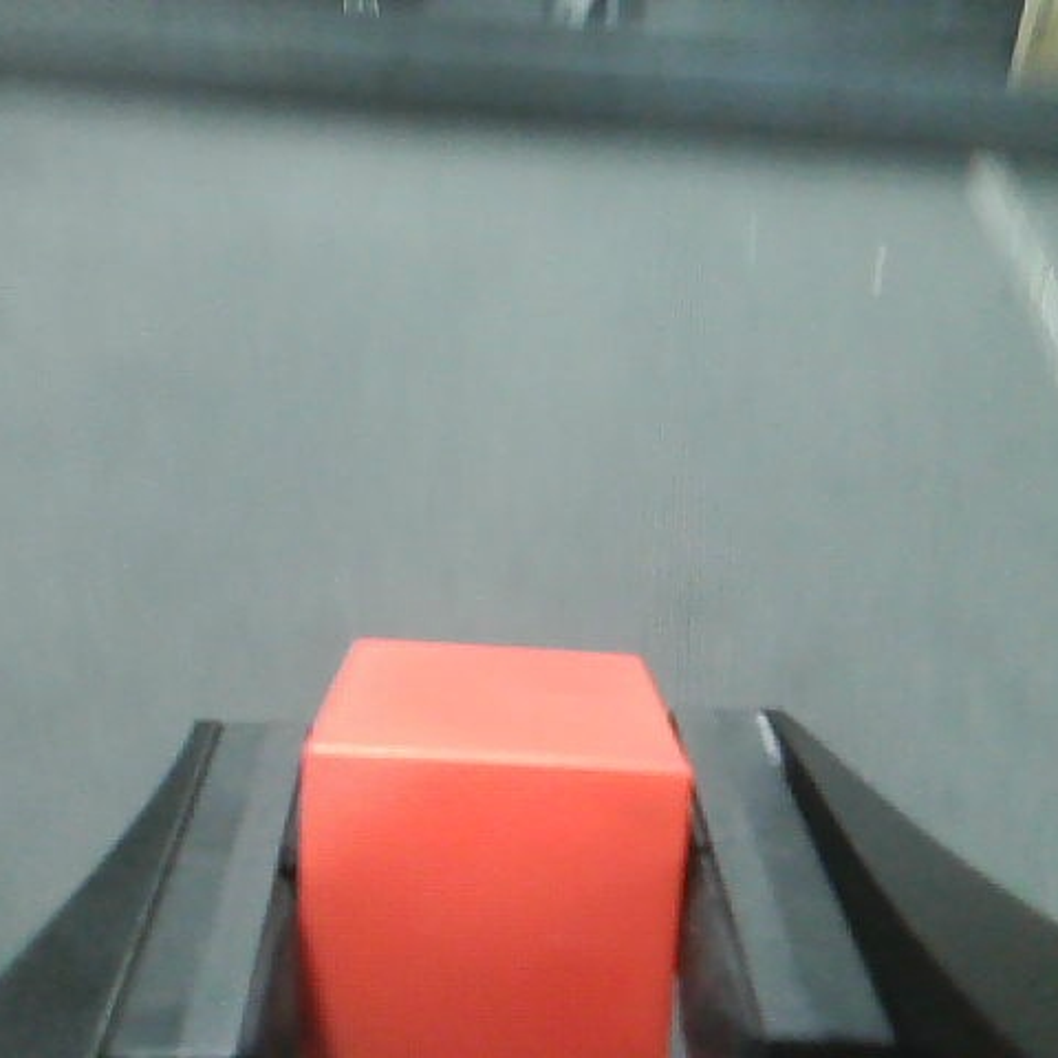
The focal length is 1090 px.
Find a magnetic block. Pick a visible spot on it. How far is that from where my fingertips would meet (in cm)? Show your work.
Where the fingertips would meet: pixel (476, 764), depth ≈ 12.0 cm
Magnetic block: pixel (497, 851), depth ≈ 9.3 cm
Ahead = object depth − fingertip depth = 9.3 − 12.0 = -2.7 cm
Right of the fingertips ≈ 0.2 cm
Down from the fingertips ≈ 0.1 cm
Distance = √(ahead² + right² + down²) = √((-2.7)² + 0.2² + 0.1²) = 2.7 cm
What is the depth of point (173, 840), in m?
0.087
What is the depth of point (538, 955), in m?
0.094
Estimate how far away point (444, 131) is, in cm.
99.7
